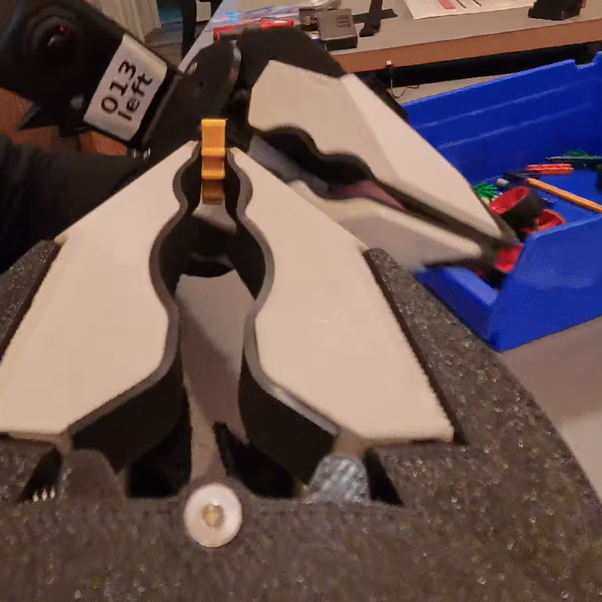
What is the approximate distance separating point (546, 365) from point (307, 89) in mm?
276

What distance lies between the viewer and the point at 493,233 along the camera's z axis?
0.110 metres

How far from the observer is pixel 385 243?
0.121 metres

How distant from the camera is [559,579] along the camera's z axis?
0.205 feet

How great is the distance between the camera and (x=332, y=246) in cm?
9.7

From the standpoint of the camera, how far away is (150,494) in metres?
0.294

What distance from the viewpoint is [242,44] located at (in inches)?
7.00

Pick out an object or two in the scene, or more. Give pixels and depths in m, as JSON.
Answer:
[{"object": "orange snowflake connector", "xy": [213, 163], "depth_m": 0.126}, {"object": "blue bin", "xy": [581, 280], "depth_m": 0.338}]

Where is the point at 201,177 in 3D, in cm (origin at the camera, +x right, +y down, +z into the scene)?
(-2.6, -3.3, 12.2)

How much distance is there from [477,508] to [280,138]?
0.392 ft

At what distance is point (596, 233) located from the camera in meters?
0.304

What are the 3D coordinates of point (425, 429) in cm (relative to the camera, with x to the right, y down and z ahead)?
(1.5, 1.5, 7.2)

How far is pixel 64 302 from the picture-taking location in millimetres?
78
